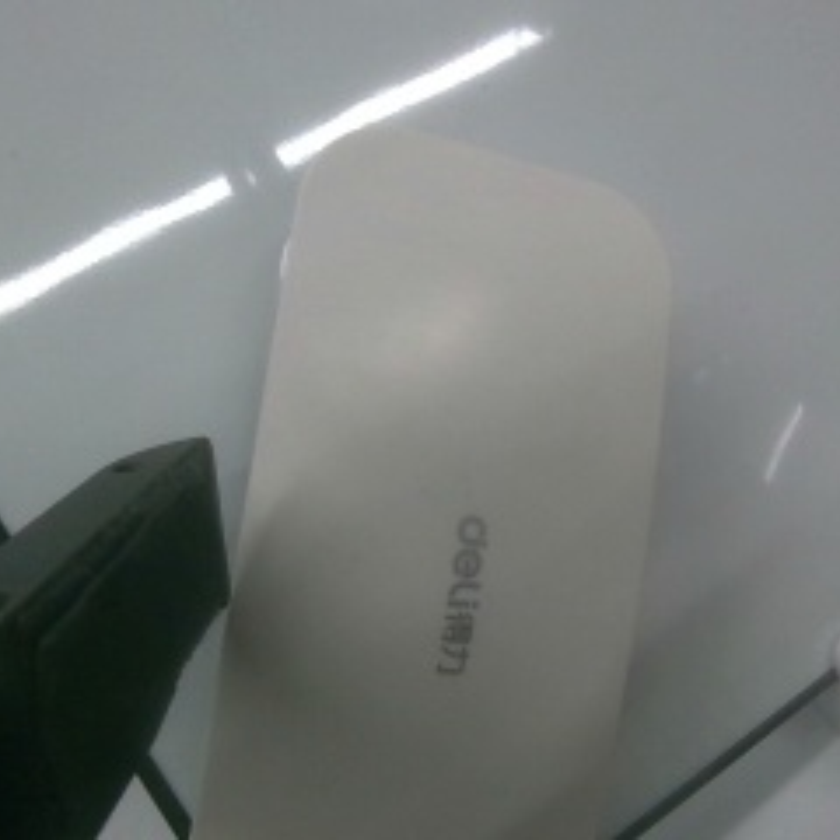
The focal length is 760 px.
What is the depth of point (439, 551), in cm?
11.3
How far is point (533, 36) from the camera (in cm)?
14.0
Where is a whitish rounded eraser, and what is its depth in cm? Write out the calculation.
Position in the image: (449, 526)
Endpoints: (252, 476), (646, 536)
Apparent size = sqrt((646 - 252)^2 + (536 - 476)^2) = 399 px
True size: about 6.1 cm
Distance = focal length * true size / apparent size = 760 * 6.1 / 399 = 11.6 cm
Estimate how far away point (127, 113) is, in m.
0.122
